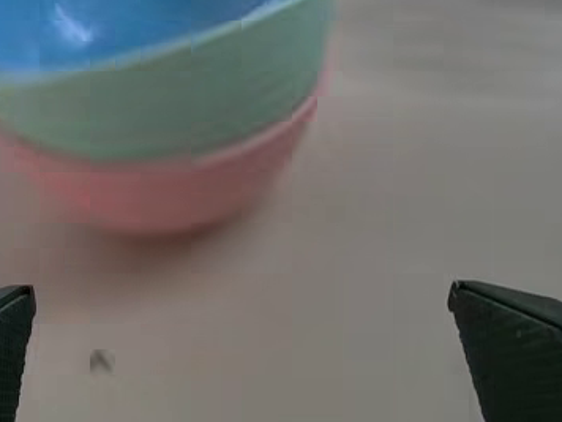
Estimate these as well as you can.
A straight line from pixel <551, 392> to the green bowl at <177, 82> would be 122 millimeters long.
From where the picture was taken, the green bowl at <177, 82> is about 169 millimeters away.
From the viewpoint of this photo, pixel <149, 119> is 173 millimeters away.
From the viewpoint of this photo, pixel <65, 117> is 172 millimeters away.
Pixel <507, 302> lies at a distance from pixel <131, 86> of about 112 millimeters.
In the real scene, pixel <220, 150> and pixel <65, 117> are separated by 46 millimeters, point to point.
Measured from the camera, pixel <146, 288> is 218 millimeters away.
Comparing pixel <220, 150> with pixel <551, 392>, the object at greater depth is pixel <220, 150>.
